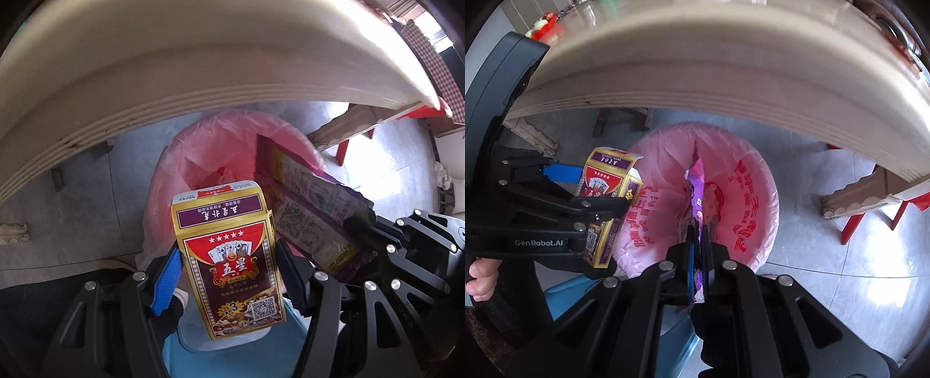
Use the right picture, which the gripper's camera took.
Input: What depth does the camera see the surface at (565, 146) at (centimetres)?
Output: 65.0 centimetres
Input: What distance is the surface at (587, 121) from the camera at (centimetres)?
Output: 66.2 centimetres
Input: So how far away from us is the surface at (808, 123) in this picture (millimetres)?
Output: 142 millimetres
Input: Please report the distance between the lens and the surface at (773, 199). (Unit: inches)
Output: 8.7 inches
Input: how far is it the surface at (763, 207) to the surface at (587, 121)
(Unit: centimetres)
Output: 79.7 centimetres
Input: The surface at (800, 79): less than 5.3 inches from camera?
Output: yes
